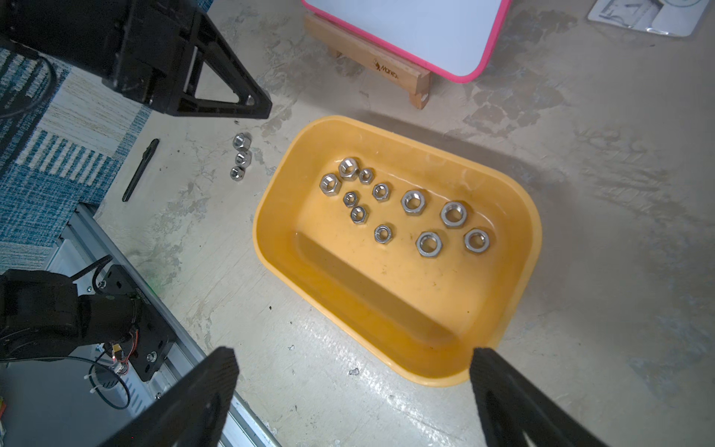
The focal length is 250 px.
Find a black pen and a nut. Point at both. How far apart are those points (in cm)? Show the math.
Black pen: at (150, 151), depth ~ 48.5 cm
Nut: at (331, 185), depth ~ 32.2 cm
Difference across the image ~ 37.4 cm
Depth difference = 48.5 - 32.2 = 16.3 cm
Total distance = sqrt(difference across the image**2 + depth difference**2) = sqrt(37.4**2 + 16.3**2) = 40.8 cm
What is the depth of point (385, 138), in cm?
24.2
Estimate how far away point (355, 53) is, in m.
0.293
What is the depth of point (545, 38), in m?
0.271
